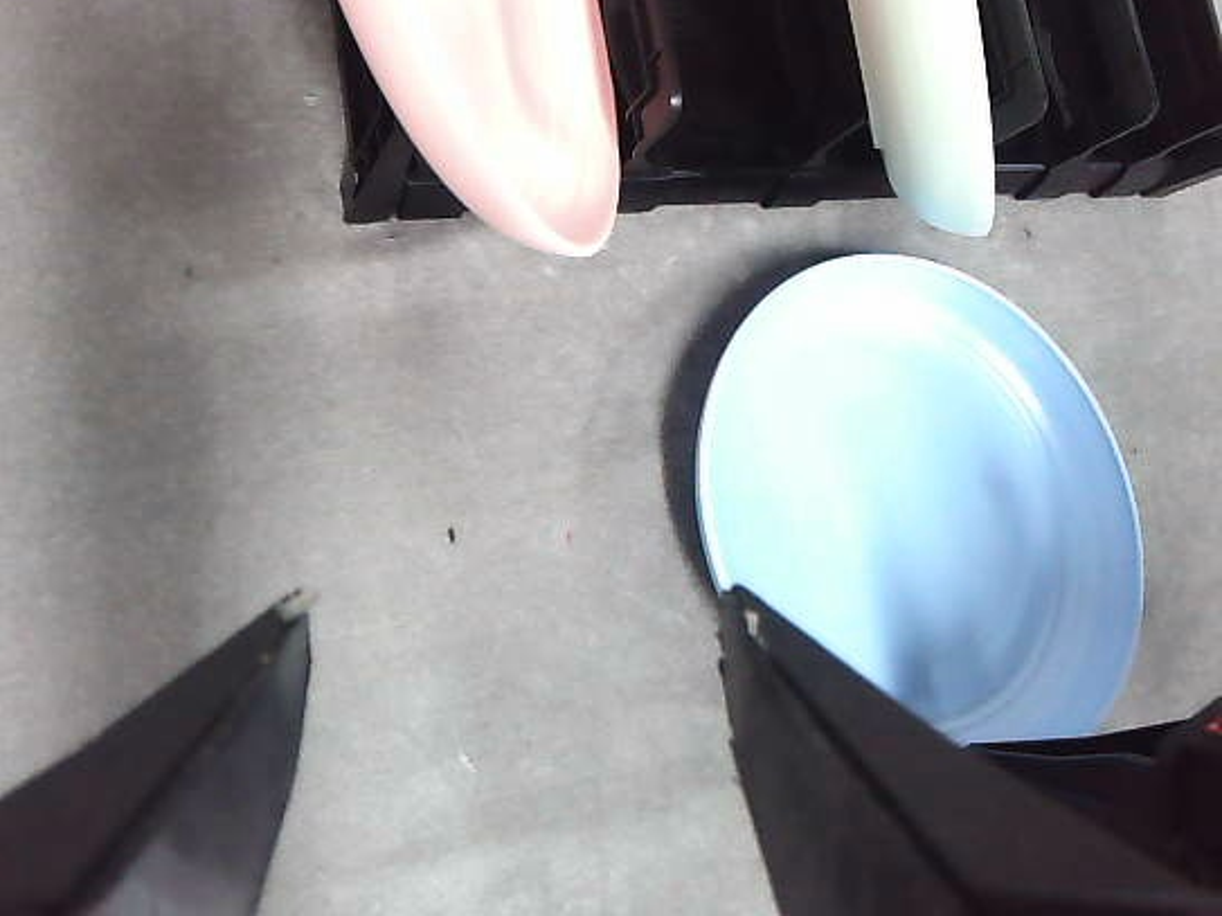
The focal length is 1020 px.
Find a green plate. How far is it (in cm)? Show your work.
Pixel: (905, 16)
Endpoints: (856, 44), (980, 20)
Size in pixels = √((980 − 856)² + (44 − 20)²) = 126 px
Real size ≈ 3.5 cm
Distance from the camera = focal length × real size ÷ size in pixels = 1020 × 3.5 ÷ 126 = 28.3 cm
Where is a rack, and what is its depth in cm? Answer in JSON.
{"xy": [728, 41], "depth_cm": 41.6}
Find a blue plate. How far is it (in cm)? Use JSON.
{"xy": [921, 480], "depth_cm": 41.7}
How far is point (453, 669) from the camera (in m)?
0.34
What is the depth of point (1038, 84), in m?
0.38
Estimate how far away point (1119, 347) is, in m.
0.47
